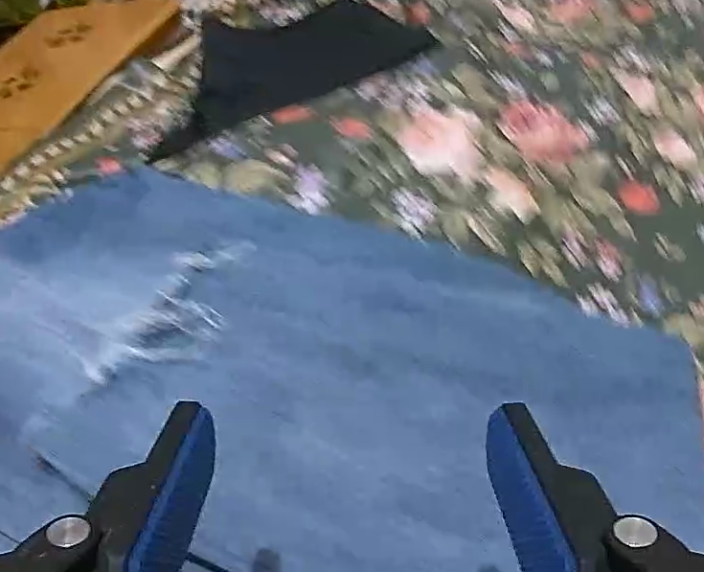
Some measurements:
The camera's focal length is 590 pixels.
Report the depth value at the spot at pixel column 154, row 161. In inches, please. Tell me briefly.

Around 18.0 inches.

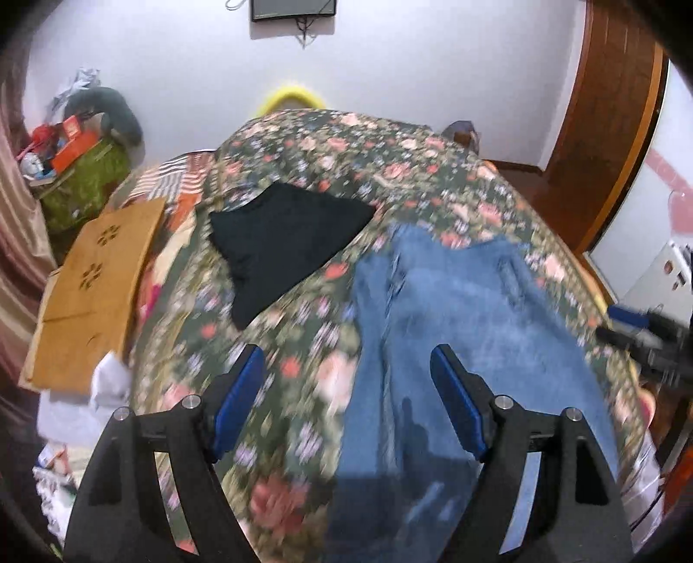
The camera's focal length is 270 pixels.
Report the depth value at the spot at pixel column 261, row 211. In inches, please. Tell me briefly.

Around 18.1 inches.

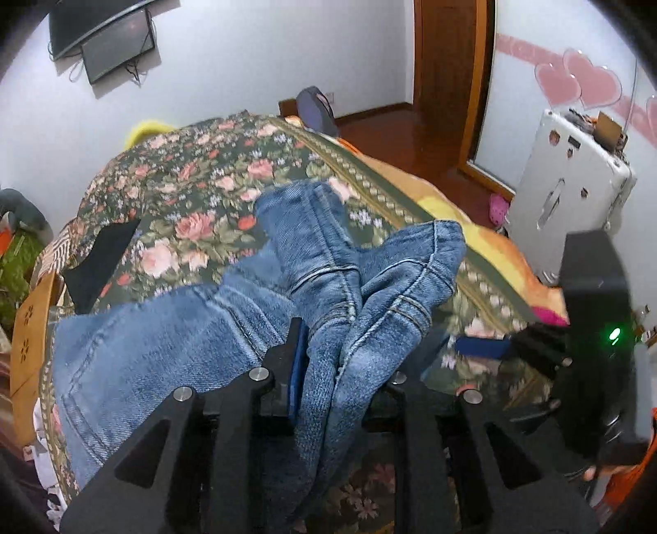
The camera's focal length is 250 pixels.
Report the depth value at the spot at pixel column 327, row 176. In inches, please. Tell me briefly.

Around 14.4 inches.

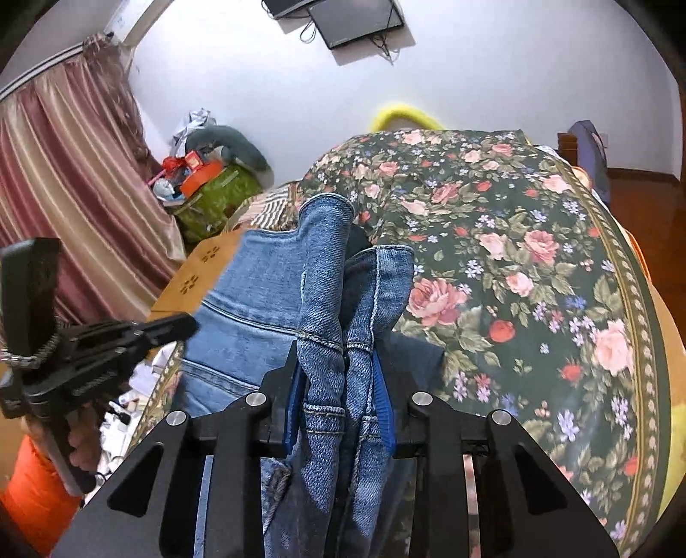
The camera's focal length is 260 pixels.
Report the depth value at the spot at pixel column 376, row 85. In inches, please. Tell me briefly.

Around 41.1 inches.

